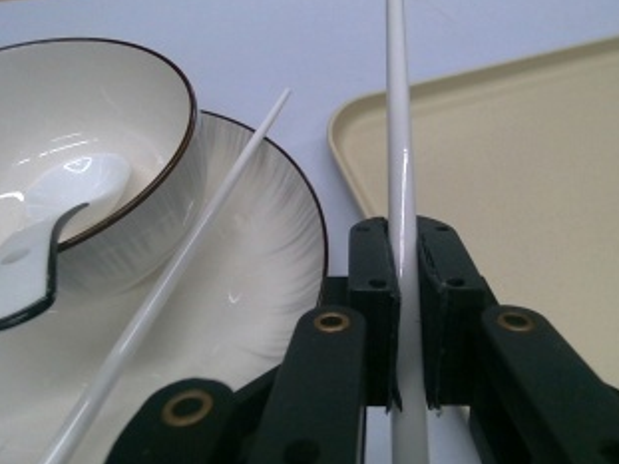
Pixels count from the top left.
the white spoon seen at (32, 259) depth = 11.1 centimeters
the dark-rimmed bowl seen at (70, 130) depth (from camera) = 20.2 centimeters
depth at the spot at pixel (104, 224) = 13.0 centimeters
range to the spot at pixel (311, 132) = 25.3 centimeters
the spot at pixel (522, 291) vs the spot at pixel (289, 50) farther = the spot at pixel (289, 50)
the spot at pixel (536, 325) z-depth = 6.7 centimeters
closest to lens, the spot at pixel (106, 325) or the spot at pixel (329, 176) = the spot at pixel (106, 325)
